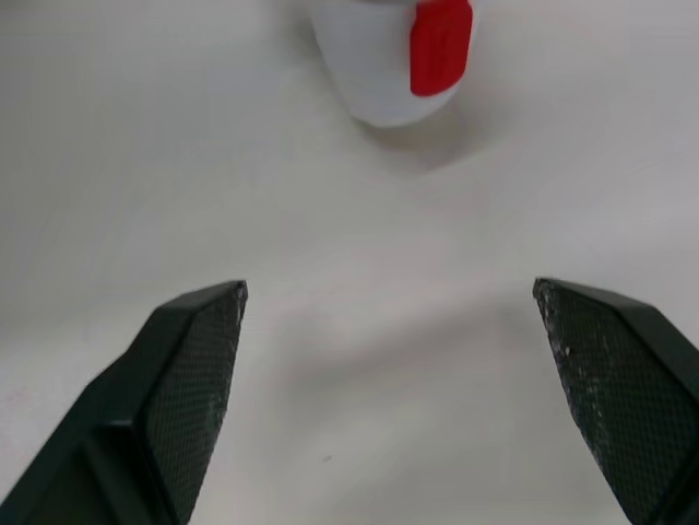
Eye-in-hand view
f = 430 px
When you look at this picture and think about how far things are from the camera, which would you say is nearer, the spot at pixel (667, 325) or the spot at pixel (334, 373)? The spot at pixel (667, 325)
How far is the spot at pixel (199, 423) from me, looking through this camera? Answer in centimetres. Approx. 7.2 cm
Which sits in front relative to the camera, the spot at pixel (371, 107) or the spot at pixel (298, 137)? The spot at pixel (371, 107)
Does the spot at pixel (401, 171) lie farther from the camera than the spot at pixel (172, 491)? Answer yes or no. Yes
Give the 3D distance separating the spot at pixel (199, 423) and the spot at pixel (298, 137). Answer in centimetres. Approx. 11.6 cm
